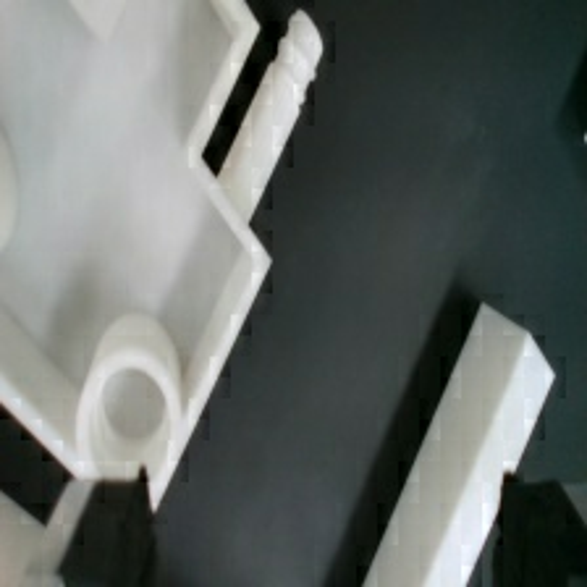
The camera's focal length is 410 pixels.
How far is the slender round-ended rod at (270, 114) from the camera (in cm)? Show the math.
True size: about 1.6 cm
Edge pixels: (250, 105), (292, 124)
Size in the image = sqrt((292 - 250)^2 + (124 - 105)^2) = 46 px
Distance from the camera = focal length * true size / size in the image = 410 * 1.6 / 46 = 14.3 cm
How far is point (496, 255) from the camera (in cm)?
20.5
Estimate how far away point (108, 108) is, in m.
0.147
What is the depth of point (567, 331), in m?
0.224
